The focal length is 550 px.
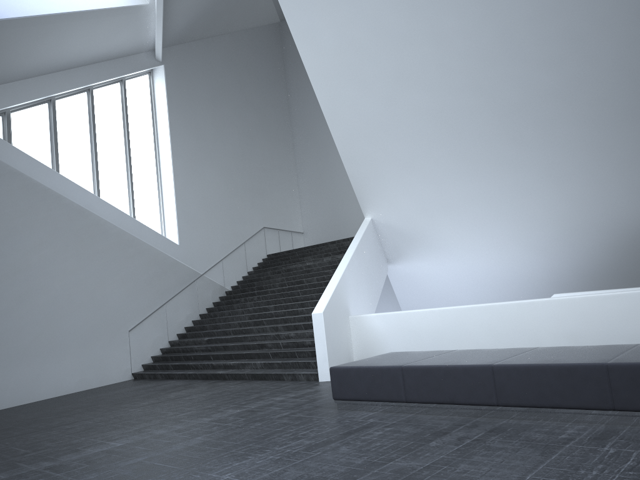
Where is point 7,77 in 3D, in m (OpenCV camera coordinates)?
(-7.02, -3.64, 12.43)

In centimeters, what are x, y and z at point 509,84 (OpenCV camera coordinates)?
(343, -281, 1003)

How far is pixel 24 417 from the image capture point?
9921 mm

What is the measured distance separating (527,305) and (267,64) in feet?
59.7

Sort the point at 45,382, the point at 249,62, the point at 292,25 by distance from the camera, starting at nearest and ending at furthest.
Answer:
the point at 292,25 → the point at 45,382 → the point at 249,62

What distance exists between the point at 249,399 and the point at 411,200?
24.0ft

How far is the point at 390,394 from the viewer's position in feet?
22.2

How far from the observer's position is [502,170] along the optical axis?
11.9m

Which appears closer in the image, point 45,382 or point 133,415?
point 133,415

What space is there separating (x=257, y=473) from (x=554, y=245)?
33.7 ft

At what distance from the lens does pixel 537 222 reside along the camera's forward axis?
12622 millimetres

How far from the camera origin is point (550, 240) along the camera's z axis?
12921mm

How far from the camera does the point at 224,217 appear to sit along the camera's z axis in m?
19.6

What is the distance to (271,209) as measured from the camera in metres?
22.7

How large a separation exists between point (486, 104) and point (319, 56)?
3.67m

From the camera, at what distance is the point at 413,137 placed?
12.4 metres

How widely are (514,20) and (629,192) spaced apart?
4.18m

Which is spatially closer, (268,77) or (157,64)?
(157,64)

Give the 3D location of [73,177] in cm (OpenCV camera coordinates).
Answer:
(-652, -166, 1465)

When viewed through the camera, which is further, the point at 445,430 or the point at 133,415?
the point at 133,415

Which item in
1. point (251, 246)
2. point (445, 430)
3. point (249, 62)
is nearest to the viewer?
point (445, 430)

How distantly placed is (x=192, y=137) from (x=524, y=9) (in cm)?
1238

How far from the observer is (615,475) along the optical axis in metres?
3.89
